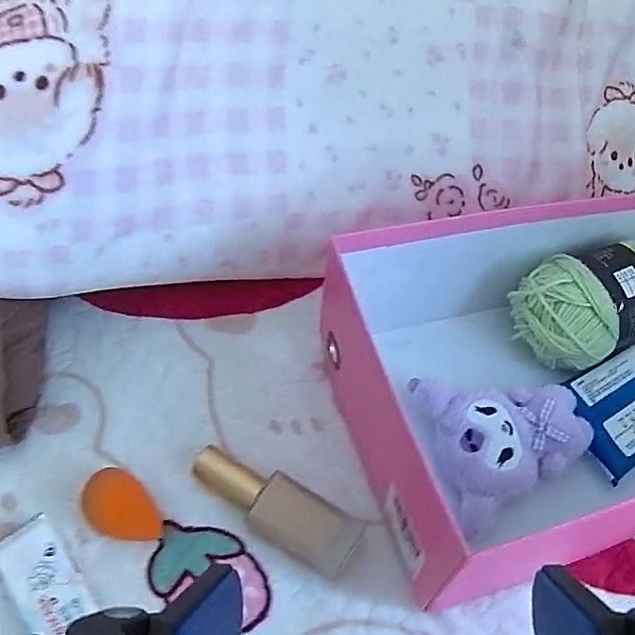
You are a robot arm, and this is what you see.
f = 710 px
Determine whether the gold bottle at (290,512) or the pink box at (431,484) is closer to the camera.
pink box
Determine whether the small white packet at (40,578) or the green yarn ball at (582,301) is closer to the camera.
small white packet
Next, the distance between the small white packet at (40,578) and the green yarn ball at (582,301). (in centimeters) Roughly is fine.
38
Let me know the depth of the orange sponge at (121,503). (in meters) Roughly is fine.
0.38
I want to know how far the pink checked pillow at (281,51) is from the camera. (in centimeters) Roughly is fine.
40
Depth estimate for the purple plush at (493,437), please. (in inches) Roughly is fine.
17
